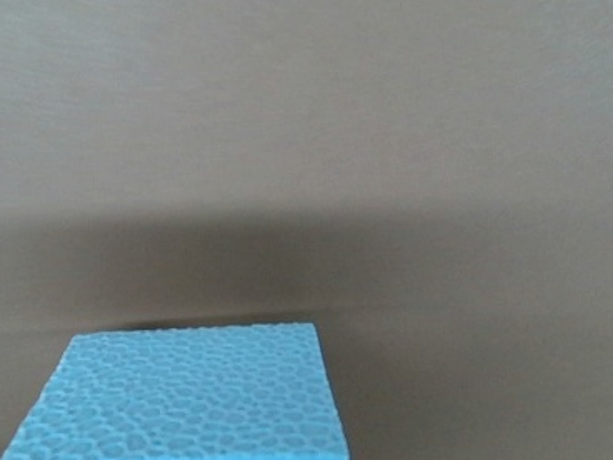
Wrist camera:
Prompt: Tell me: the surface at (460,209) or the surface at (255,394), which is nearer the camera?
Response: the surface at (255,394)

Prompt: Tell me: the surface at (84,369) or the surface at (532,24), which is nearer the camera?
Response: the surface at (84,369)

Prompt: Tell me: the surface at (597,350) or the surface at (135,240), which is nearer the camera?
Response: the surface at (135,240)

